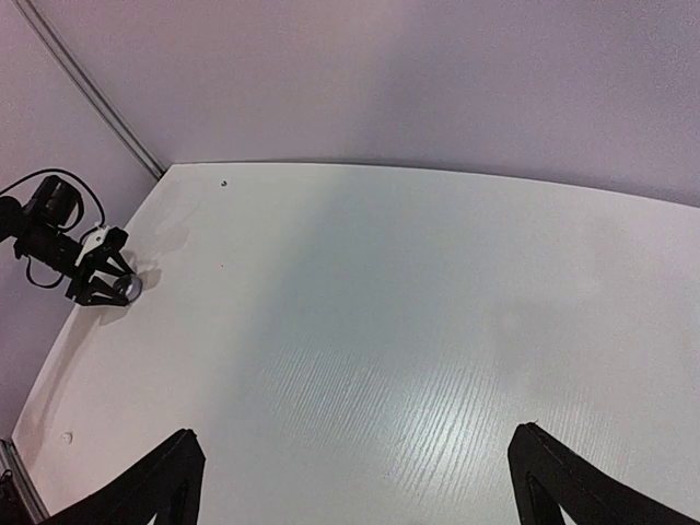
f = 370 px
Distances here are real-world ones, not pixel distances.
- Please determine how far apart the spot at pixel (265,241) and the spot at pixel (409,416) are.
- Close to 31 cm.
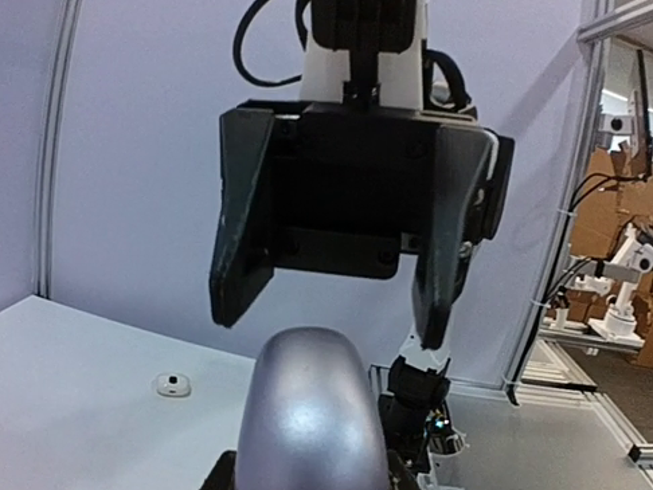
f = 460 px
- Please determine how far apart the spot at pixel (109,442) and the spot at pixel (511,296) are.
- Close to 73 cm.
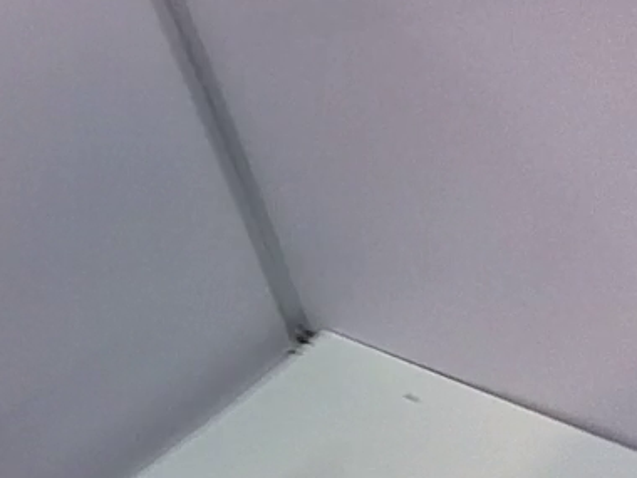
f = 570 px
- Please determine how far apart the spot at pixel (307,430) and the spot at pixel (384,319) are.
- Close to 19 cm.
